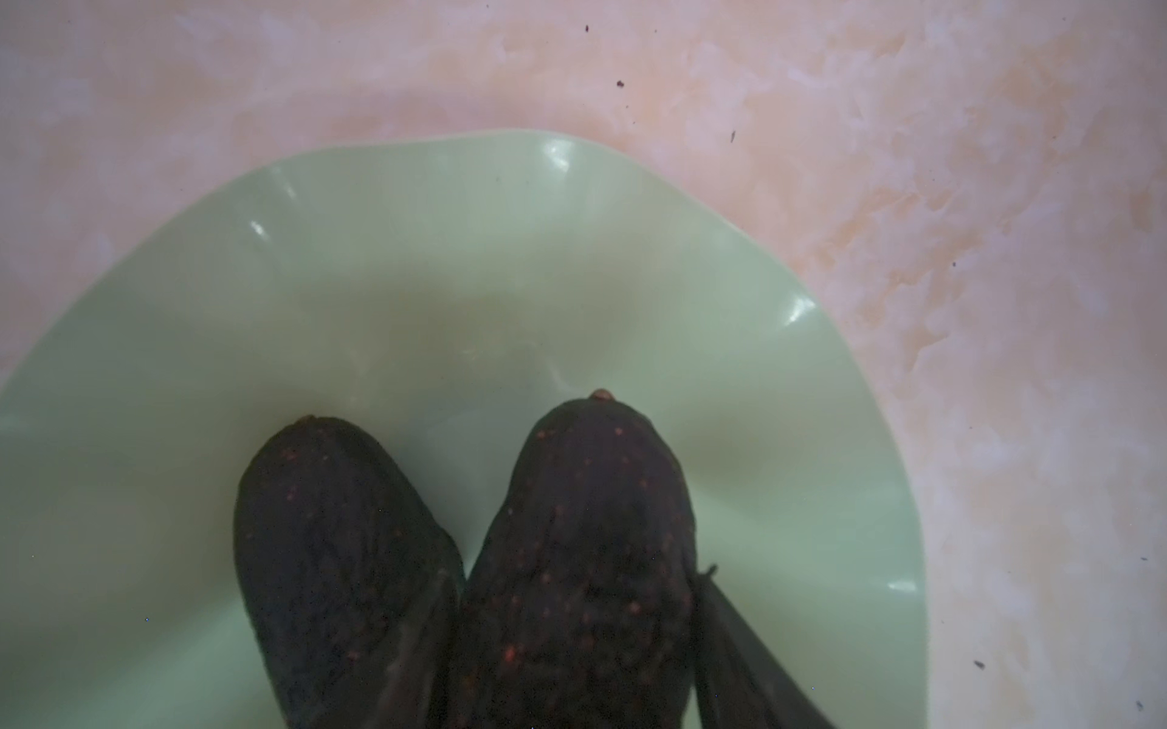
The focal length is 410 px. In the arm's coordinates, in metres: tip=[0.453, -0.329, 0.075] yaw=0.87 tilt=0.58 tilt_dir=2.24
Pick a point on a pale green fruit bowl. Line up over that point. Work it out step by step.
Pale green fruit bowl: pixel (419, 290)
Going straight down, the gripper lands at: (567, 599)
Error right in the image ~ -0.041 m
Error up in the image ~ 0.073 m
Image right, in the arm's axes = (cos(yaw), sin(yaw)) = (cos(0.87), sin(0.87)) = (0.645, 0.764)
Image up, in the arm's axes = (-sin(yaw), cos(yaw)) = (-0.764, 0.645)
Move = error right * image right + error up * image up = -0.041 * (0.645, 0.764) + 0.073 * (-0.764, 0.645) = (-0.082, 0.016) m
Goal = tip + move = (0.453, -0.329) + (-0.082, 0.016) = (0.371, -0.313) m
Distance to move = sqrt((-0.082)**2 + 0.016**2) = 0.084 m
Lined up to begin with (within 0.02 m)? 0.084 >= 0.02, so no
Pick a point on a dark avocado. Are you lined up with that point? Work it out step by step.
Dark avocado: pixel (346, 550)
Going straight down, the gripper lands at: (567, 599)
Error right in the image ~ -0.055 m
Error up in the image ~ 0.007 m
Image right, in the arm's axes = (cos(yaw), sin(yaw)) = (cos(0.87), sin(0.87)) = (0.645, 0.764)
Image up, in the arm's axes = (-sin(yaw), cos(yaw)) = (-0.764, 0.645)
Move = error right * image right + error up * image up = -0.055 * (0.645, 0.764) + 0.007 * (-0.764, 0.645) = (-0.041, -0.038) m
Goal = tip + move = (0.453, -0.329) + (-0.041, -0.038) = (0.412, -0.367) m
Distance to move = sqrt((-0.041)**2 + (-0.038)**2) = 0.056 m
Lined up (within 0.02 m)? 0.056 >= 0.02, so no
